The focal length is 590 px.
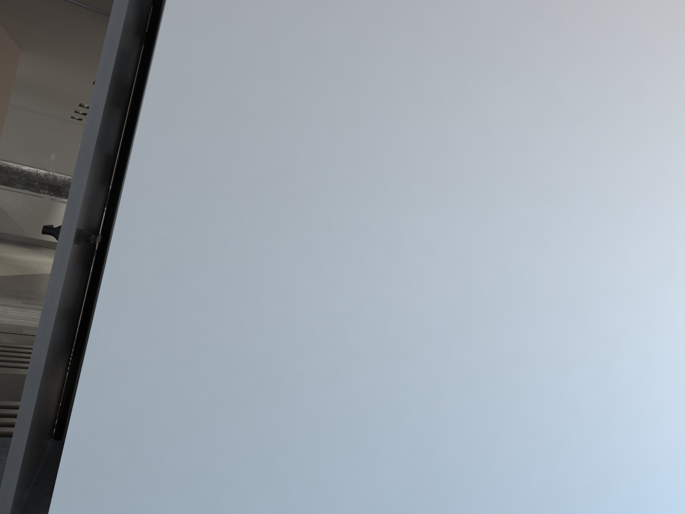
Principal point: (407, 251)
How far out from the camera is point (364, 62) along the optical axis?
1.54 meters

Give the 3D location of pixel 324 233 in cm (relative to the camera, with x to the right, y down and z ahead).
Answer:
(-21, -4, 152)

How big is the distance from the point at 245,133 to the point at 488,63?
73cm

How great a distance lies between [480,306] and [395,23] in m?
0.83

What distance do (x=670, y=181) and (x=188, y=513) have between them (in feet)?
5.82

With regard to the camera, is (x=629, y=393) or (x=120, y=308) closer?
(x=120, y=308)

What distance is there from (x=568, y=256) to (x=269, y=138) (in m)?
0.98

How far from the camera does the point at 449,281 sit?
1.68 meters

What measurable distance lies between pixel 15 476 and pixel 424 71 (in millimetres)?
1715

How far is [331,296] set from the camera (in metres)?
1.54

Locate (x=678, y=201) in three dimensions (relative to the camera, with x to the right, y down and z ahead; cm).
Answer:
(94, -17, 203)

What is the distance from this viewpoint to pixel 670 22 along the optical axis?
6.45 feet

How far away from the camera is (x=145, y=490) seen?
1384mm

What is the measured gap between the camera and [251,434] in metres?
1.48

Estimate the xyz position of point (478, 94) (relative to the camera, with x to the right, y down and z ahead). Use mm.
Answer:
(205, -448, 1685)

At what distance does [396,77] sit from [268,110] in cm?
36

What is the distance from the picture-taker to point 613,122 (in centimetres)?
189

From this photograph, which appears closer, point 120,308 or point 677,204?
point 120,308

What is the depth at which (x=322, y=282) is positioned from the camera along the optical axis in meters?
1.53

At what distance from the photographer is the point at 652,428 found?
2.05m

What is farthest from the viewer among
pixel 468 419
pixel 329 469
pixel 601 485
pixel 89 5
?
pixel 89 5

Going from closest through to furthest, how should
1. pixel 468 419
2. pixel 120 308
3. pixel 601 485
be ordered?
pixel 120 308
pixel 468 419
pixel 601 485

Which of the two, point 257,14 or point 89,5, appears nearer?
point 257,14
